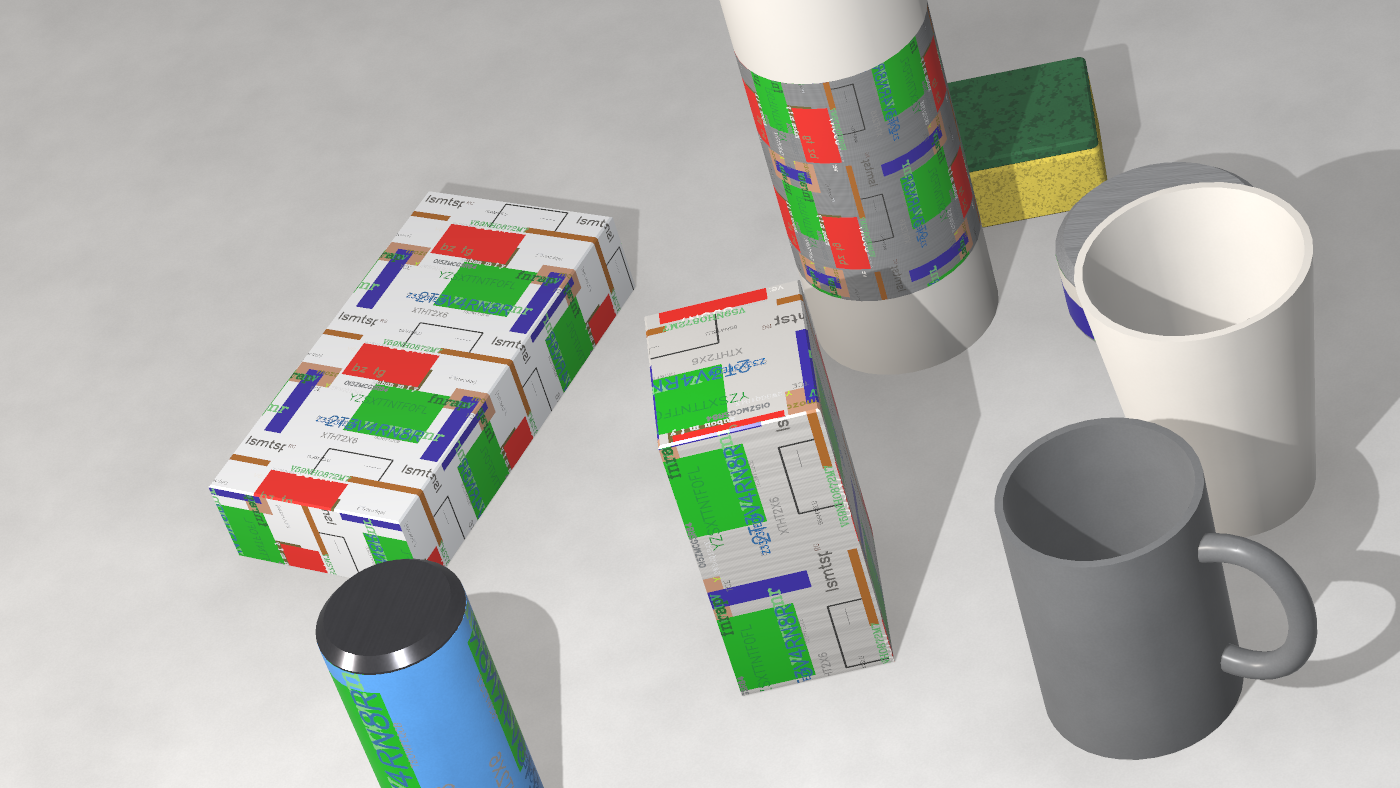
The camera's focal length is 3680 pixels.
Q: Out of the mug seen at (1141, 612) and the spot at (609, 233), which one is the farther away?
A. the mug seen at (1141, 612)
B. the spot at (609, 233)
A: B.
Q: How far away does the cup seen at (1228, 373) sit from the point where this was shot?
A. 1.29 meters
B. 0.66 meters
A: A.
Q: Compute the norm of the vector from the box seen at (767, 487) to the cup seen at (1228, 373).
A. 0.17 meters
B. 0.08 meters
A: A.
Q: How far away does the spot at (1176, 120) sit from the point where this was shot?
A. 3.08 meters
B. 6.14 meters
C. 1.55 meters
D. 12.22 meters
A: C.
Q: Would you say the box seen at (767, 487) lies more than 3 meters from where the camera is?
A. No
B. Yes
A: A.
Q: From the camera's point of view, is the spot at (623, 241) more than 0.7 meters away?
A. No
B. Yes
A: B.
